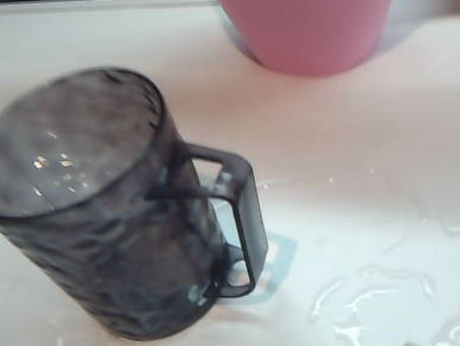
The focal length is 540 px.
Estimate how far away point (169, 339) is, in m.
0.242
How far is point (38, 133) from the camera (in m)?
0.225
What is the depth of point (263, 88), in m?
0.338
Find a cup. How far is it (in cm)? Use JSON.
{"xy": [97, 212], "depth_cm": 17.8}
